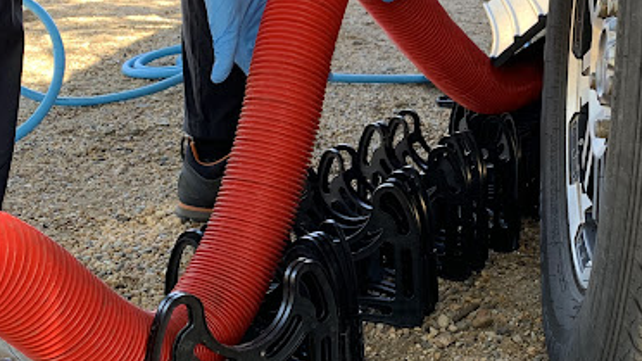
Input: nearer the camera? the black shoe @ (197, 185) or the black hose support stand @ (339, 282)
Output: The black hose support stand
